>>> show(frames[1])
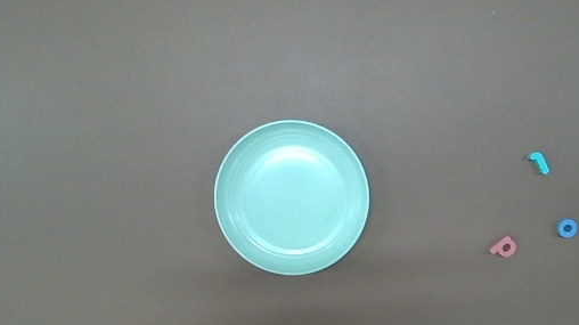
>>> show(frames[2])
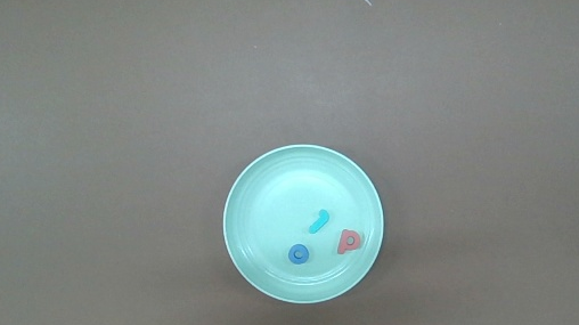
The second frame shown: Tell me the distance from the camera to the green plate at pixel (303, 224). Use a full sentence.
As far as I can tell, the green plate at pixel (303, 224) is 22.3 inches from the camera.
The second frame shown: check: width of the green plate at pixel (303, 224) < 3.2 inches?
No.
